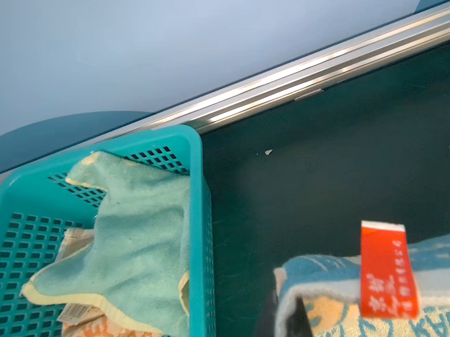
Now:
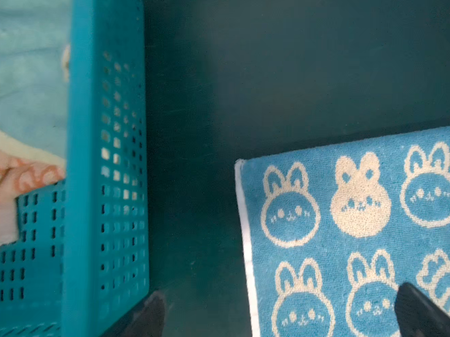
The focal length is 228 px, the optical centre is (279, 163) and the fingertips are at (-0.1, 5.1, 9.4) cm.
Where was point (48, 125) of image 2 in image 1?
[152, 307]
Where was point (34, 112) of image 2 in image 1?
[142, 297]
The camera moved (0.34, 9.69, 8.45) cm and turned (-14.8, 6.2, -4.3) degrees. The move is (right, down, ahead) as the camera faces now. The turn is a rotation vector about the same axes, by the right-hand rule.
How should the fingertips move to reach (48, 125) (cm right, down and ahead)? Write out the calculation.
Match in image 1: (152, 307)
Lens distortion: small, but non-square pixels can throw off triangulation
Depth by eye ≈ 18.0 cm
Right of the camera = (x - centre x) × depth / focal length = (48 - 279) × 18.0 / 228 = -18.2 cm
Down from the camera = (y - centre y) × depth / focal length = (125 - 163) × 18.0 / 228 = -3.0 cm
From the fingertips = (right, down, depth) - fingertips = (-18.2, -3.0, 18.0) - (-0.1, 5.1, 9.4) = (-18.1, -8.1, 8.6) cm
Between the fingers? no
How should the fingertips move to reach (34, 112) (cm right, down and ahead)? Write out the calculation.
Match in image 1: (142, 297)
Lens distortion: small, but non-square pixels can throw off triangulation
Depth by eye ≈ 17.8 cm
Right of the camera = (x - centre x) × depth / focal length = (34 - 279) × 17.8 / 228 = -19.1 cm
Down from the camera = (y - centre y) × depth / focal length = (112 - 163) × 17.8 / 228 = -4.0 cm
From the fingertips = (right, down, depth) - fingertips = (-19.1, -4.0, 17.8) - (-0.1, 5.1, 9.4) = (-19.0, -9.1, 8.4) cm
Between the fingers? no
